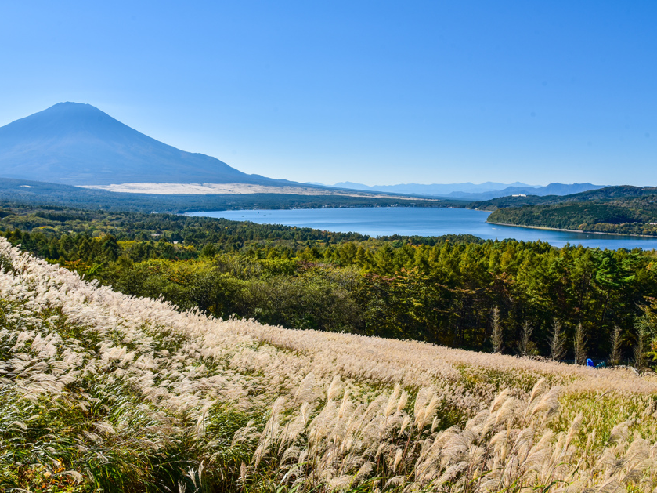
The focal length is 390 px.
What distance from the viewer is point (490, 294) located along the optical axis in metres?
36.4

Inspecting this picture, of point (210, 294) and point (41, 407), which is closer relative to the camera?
point (41, 407)

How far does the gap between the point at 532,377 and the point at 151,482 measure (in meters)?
8.45

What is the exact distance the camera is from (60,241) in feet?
174

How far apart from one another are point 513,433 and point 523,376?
545 cm

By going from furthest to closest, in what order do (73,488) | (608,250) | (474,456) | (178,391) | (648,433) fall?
(608,250) → (648,433) → (178,391) → (474,456) → (73,488)

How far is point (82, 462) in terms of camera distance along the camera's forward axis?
2.65 m

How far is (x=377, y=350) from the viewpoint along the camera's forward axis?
959 cm

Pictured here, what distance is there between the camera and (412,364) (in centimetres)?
781

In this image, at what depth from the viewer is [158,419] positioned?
3.12 metres

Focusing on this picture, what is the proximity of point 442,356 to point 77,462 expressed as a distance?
925 centimetres

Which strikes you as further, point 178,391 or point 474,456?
point 178,391

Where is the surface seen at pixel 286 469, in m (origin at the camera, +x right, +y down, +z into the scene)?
(-0.33, 1.75, 3.04)

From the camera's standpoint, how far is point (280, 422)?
3.59m

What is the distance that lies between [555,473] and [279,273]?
35692mm

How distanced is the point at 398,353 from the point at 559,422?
4.09m

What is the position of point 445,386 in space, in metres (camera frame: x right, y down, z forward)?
(1.77, 2.15, 6.00)

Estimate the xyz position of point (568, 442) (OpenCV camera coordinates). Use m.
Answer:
(1.70, 1.39, 2.82)

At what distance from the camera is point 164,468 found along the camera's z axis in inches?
111

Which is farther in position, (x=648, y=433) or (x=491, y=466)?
(x=648, y=433)

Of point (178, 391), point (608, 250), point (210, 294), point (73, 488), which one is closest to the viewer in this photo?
point (73, 488)

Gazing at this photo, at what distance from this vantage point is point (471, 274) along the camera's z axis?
36.3m

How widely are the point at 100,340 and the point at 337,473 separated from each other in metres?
3.90
